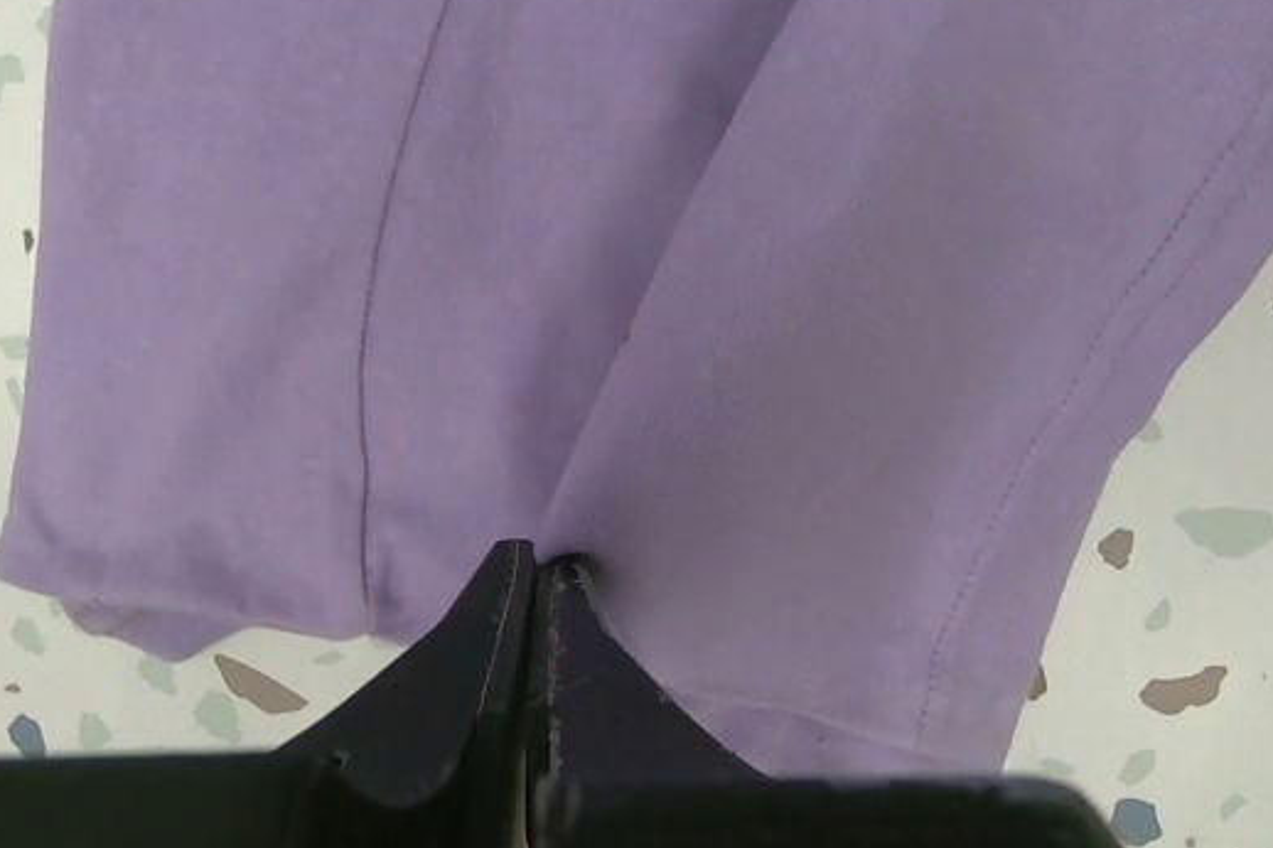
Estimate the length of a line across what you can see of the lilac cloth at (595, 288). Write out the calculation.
True size ≈ 26.1 cm
Opposite edges: (38, 288), (1242, 288)
Size in the image = 1242 - 38 = 1204 px
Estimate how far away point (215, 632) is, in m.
0.249
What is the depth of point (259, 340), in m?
0.219
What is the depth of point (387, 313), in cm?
21.4
